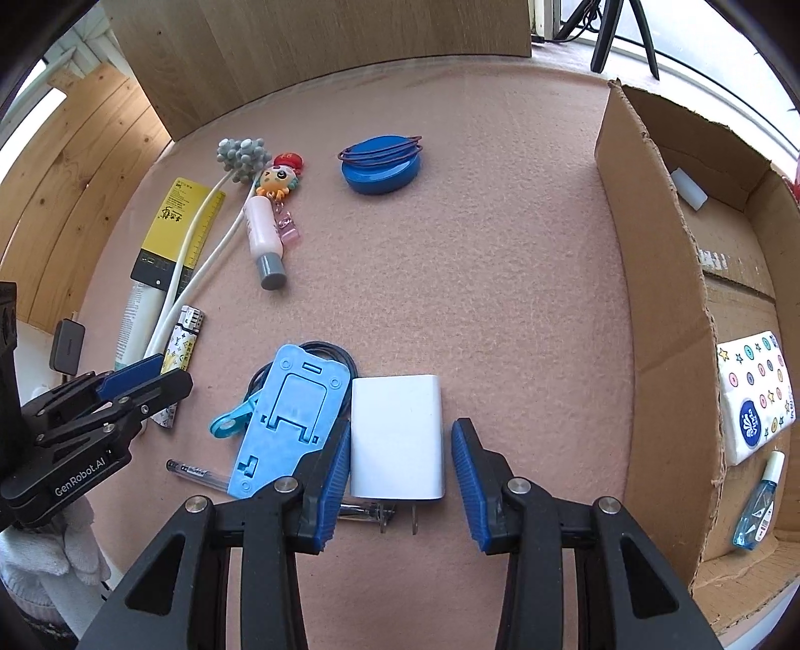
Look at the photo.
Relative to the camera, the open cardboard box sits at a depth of 4 in.
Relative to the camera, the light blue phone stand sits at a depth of 5 in.
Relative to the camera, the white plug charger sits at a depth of 4 in.
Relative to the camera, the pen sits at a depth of 5 in.
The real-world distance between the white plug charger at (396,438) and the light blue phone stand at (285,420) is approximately 2 in.
